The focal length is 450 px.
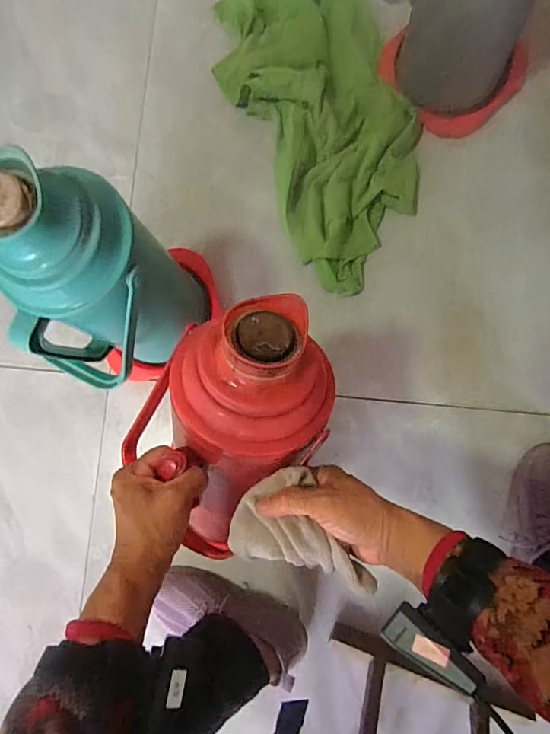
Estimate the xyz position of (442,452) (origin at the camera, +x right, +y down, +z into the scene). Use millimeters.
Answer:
(259, 134, 690)

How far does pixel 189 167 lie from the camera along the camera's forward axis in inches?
32.32

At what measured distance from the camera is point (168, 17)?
870 mm

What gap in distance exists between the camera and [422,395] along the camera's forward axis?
2.312 ft

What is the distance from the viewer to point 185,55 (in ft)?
2.797

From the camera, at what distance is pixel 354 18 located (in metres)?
0.811

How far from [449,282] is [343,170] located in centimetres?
24.5

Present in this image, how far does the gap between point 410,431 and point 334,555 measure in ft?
1.230

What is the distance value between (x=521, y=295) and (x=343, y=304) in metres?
0.279

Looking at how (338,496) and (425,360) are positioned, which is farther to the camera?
(425,360)

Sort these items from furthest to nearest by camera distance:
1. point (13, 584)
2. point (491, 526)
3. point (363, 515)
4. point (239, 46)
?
point (239, 46) → point (13, 584) → point (491, 526) → point (363, 515)

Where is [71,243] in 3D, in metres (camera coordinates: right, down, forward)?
(-0.184, -0.111, 0.424)

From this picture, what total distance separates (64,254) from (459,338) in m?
0.566

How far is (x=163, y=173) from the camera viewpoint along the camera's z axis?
82.5cm

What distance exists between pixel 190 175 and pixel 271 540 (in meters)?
0.669

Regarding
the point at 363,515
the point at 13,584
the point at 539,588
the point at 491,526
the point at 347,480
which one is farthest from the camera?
the point at 13,584

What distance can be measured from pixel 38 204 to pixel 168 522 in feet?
0.926

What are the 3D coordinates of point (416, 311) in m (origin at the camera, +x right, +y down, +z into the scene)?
(0.225, -0.085, 0.723)

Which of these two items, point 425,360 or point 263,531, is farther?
point 425,360

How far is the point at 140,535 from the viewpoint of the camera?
1.135 feet

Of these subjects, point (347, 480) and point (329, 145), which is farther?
point (329, 145)

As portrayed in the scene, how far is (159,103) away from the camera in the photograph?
844mm

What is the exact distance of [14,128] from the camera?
846mm
